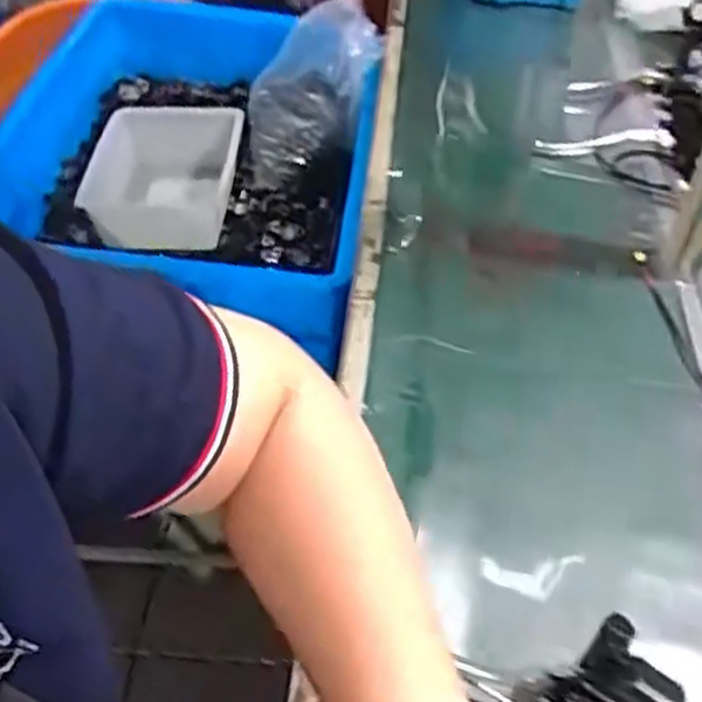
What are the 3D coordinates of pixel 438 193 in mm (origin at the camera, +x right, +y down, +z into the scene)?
(89, -161, 883)

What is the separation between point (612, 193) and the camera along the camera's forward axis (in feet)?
2.887

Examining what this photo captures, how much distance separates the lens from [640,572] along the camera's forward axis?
1.761 feet

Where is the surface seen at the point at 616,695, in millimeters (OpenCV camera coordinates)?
(138, 179, 442)

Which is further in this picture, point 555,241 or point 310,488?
point 555,241

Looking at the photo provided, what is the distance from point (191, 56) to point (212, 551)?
710 mm

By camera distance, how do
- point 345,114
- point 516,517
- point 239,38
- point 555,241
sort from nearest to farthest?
point 516,517 < point 555,241 < point 345,114 < point 239,38

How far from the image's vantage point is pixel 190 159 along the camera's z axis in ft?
3.448

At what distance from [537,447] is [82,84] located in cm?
91.4

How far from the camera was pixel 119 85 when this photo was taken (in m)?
1.194

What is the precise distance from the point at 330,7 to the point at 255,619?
82.2 cm

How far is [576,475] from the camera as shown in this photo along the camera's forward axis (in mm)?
589

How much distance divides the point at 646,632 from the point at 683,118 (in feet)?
1.905

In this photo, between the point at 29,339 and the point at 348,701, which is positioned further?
the point at 348,701

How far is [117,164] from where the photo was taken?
3.530 ft

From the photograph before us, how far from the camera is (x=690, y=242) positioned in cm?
79.8

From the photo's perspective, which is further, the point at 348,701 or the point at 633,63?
the point at 633,63

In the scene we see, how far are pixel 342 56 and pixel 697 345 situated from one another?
0.541 metres

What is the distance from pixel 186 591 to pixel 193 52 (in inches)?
30.37

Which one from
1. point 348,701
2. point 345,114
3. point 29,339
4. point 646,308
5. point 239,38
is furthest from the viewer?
point 239,38

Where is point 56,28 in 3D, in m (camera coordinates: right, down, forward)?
(-0.528, -0.579, 1.584)

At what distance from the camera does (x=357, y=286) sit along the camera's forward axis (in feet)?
2.328

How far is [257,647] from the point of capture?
48.61 inches
